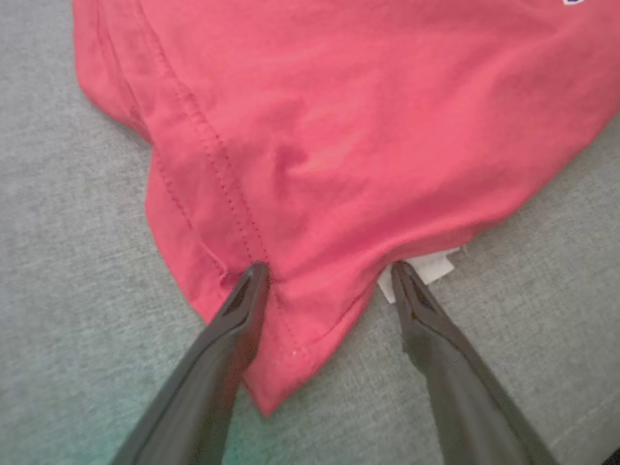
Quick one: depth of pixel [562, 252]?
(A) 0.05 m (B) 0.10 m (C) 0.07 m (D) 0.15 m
B
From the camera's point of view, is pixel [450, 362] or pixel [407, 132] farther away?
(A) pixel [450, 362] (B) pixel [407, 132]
B
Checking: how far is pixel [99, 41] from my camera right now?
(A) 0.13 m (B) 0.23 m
A
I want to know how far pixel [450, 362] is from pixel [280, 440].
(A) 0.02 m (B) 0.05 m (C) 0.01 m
B
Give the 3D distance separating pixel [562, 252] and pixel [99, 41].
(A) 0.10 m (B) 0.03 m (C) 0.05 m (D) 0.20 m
D
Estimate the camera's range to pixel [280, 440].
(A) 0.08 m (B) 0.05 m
A
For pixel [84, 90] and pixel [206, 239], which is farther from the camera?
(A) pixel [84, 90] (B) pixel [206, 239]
A
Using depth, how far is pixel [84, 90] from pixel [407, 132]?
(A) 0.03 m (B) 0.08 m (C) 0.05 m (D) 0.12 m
D
